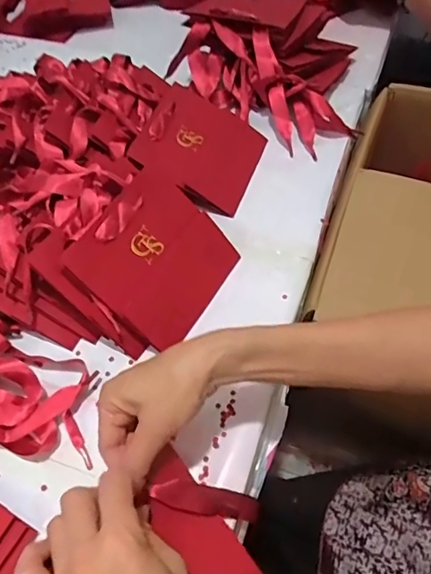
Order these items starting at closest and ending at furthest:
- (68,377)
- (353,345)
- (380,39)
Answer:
(353,345), (68,377), (380,39)

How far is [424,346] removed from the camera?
348mm

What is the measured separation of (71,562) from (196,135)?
46.4cm

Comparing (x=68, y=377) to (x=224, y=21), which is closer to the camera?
(x=68, y=377)

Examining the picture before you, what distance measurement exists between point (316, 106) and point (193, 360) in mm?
410

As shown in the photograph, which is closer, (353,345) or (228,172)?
(353,345)

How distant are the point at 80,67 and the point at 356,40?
0.489 meters

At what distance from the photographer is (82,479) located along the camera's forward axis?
41.0 centimetres

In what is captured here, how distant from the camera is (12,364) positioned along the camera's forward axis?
16.74 inches

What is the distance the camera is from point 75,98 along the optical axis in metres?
0.570

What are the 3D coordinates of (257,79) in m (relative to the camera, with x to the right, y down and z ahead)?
(0.054, -0.269, 0.618)

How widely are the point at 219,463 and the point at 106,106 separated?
0.403m

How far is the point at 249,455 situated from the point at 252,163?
1.178 feet

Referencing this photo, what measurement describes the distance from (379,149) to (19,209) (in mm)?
555

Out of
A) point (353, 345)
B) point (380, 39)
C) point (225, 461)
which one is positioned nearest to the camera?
point (353, 345)

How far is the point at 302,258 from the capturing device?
52.4 centimetres

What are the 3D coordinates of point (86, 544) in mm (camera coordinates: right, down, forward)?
(-73, 146, 276)

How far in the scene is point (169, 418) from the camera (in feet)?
1.108

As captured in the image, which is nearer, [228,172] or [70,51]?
[228,172]

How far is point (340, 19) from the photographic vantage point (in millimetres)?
783

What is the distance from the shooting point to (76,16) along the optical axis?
32.12 inches

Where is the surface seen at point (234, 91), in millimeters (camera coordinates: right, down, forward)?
(26, -267, 652)

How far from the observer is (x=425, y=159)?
0.742 metres
